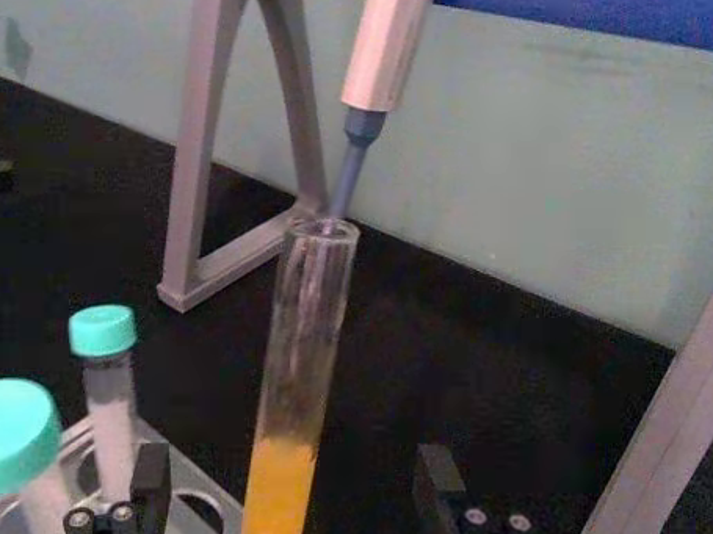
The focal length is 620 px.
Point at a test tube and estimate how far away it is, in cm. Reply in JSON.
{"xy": [312, 271], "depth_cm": 14.7}
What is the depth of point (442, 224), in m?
0.458
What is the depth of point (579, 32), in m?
0.342
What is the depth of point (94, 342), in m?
0.206
